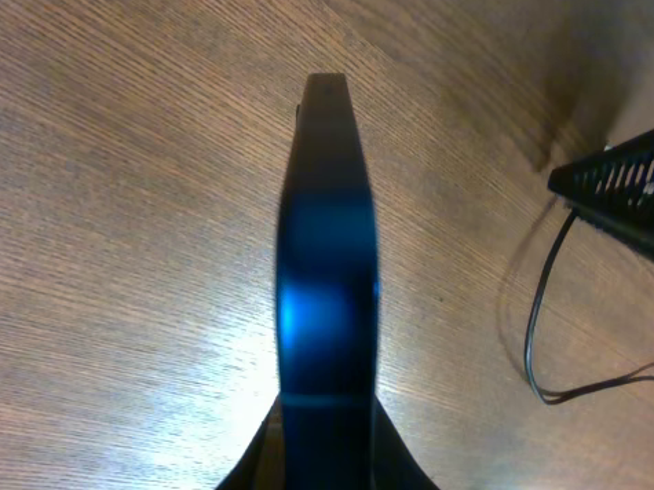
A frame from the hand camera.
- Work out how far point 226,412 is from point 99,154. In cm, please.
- Roughly 15.3 centimetres.
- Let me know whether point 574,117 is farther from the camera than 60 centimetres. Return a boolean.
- False
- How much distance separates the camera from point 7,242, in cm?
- Roughly 17.9 centimetres.
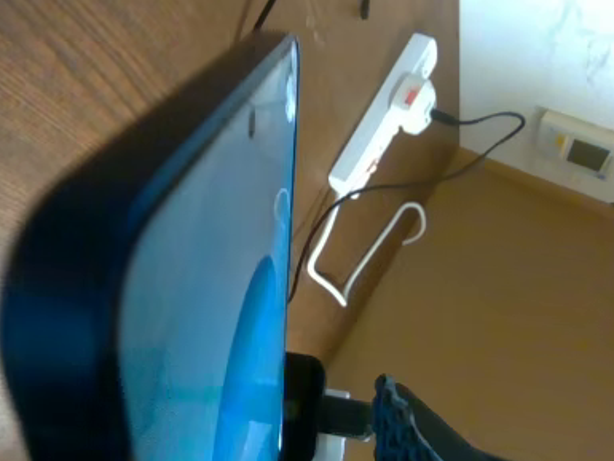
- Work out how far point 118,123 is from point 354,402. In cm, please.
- Roughly 21.1 centimetres.
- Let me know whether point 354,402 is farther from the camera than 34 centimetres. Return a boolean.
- False
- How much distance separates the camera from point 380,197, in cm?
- Roughly 78.3 centimetres.
